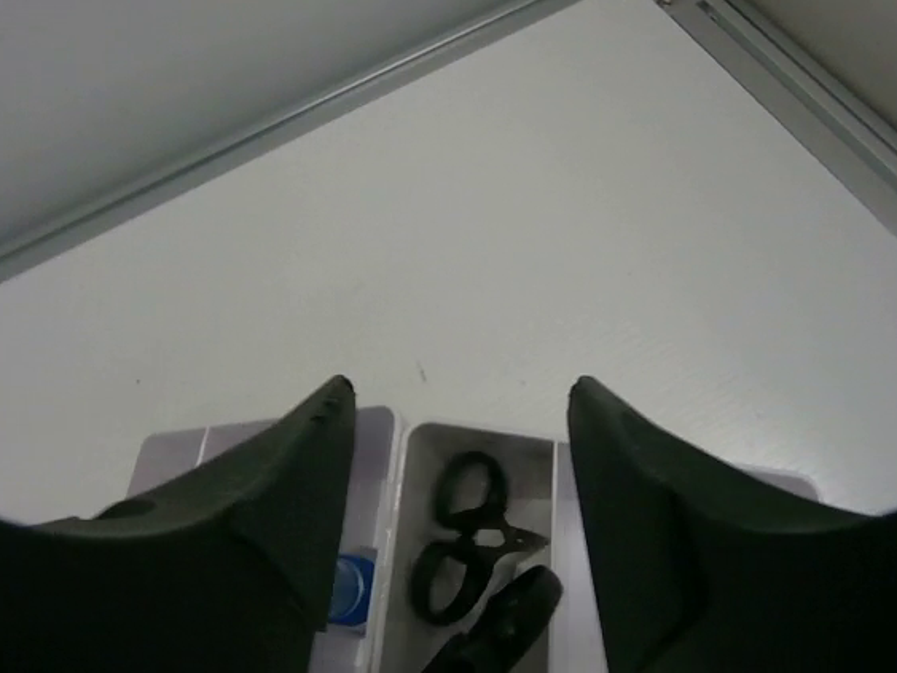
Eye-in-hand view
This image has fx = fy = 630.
1. Would you say the blue-capped bottle at x=354, y=586 is left or right of the gripper?
left
2. fingertips to the scissors at x=466, y=538 under 1 in?
no
